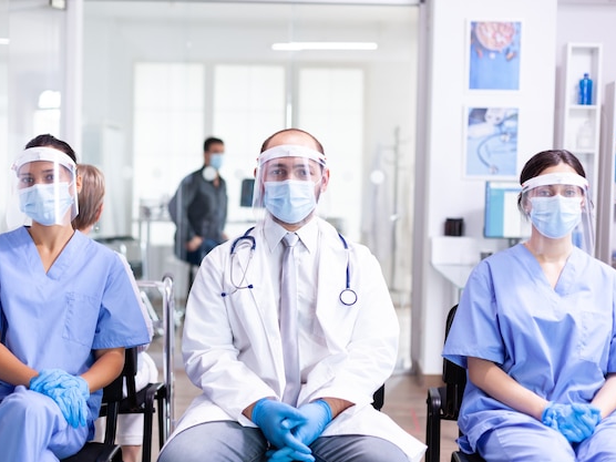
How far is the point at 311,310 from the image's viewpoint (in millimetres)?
2125

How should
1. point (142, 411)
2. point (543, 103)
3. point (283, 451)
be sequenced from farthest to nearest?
point (543, 103), point (142, 411), point (283, 451)

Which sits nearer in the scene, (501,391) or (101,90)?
(501,391)

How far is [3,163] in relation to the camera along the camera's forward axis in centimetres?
396

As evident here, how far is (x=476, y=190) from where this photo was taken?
4462 mm

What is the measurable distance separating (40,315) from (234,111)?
10.0ft

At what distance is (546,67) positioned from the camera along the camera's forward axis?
4.42 metres

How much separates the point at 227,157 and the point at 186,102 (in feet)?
1.43

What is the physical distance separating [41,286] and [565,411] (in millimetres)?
1388

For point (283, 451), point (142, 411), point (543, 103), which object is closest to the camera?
point (283, 451)

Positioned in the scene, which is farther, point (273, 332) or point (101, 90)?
point (101, 90)

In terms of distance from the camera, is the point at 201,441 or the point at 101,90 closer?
the point at 201,441

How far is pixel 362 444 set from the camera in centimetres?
185

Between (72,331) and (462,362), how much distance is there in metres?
1.06

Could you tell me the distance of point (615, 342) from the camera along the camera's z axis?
2.07 meters

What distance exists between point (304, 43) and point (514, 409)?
3.35 meters

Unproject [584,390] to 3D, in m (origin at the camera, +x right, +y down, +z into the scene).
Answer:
(0.72, 0.41, 2.02)

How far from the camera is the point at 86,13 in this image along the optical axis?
4781 mm

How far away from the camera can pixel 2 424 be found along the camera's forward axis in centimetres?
172

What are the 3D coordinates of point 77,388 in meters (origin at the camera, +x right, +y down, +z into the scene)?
(-0.57, 0.39, 1.90)

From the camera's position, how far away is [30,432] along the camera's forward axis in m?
1.72

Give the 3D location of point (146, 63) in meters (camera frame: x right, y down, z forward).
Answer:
(-1.01, -1.05, 4.87)

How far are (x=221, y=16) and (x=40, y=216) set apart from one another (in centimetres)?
306
